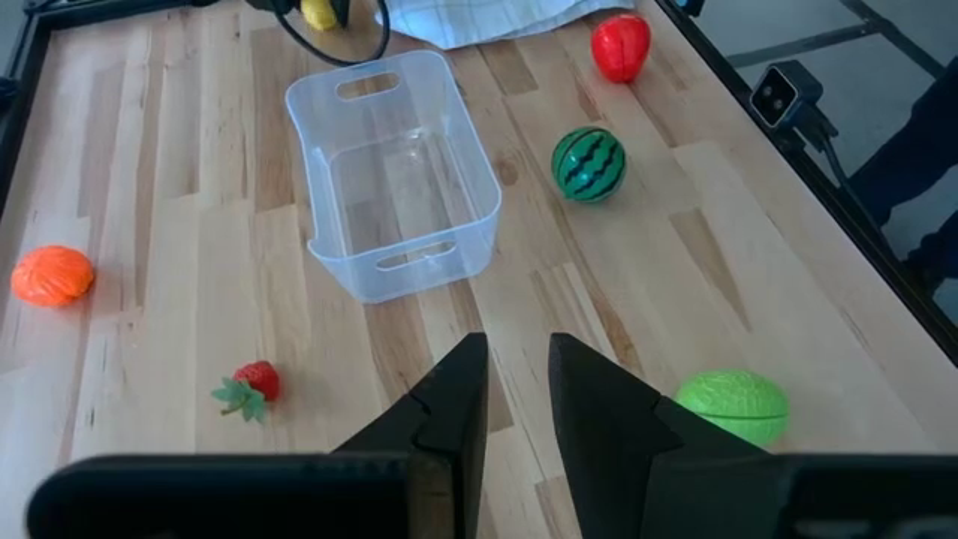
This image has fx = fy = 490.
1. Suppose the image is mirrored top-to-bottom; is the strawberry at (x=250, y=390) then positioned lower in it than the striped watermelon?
No
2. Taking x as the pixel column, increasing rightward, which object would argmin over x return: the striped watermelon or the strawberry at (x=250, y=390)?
The strawberry
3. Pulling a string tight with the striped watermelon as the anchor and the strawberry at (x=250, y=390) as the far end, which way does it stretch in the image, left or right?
Left
